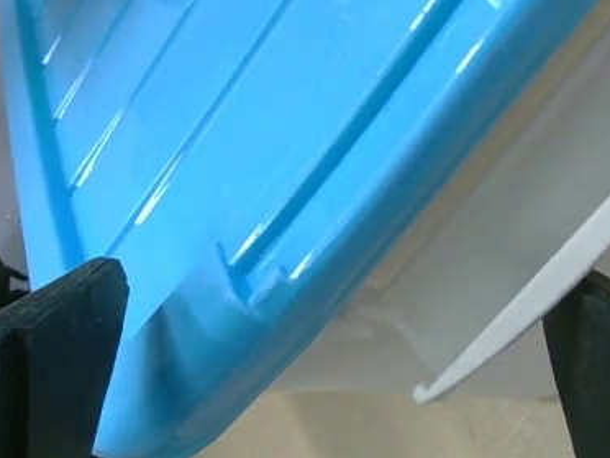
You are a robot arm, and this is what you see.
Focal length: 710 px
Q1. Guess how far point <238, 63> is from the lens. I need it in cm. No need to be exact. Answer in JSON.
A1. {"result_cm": 17}

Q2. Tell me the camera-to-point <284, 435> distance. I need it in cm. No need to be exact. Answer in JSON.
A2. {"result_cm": 39}

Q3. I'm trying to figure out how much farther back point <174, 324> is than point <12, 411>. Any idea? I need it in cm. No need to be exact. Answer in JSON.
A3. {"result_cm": 4}

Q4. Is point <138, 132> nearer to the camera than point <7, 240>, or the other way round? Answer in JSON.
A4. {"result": "point <138, 132>"}

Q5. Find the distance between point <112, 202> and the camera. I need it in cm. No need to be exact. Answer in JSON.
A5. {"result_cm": 20}

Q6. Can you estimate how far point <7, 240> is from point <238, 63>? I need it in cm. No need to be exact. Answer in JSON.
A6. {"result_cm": 72}

